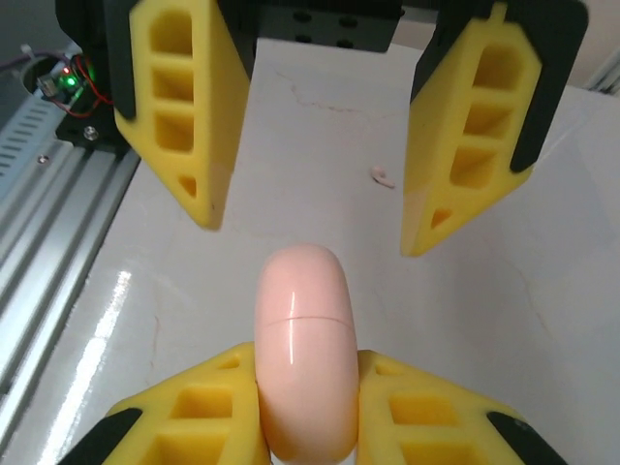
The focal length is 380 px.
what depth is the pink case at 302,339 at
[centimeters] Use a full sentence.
In this image, the depth of the pink case at 302,339 is roughly 6.9 centimeters.

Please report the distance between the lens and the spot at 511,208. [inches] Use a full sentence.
The estimated depth of the spot at 511,208 from the camera is 17.7 inches.

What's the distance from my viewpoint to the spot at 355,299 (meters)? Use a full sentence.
The spot at 355,299 appears at a camera distance of 0.344 meters.

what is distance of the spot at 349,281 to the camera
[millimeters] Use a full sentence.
The range from the camera to the spot at 349,281 is 354 millimeters.

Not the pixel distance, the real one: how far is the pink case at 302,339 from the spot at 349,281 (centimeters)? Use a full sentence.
A straight line from the pink case at 302,339 to the spot at 349,281 would be 28.8 centimeters long.

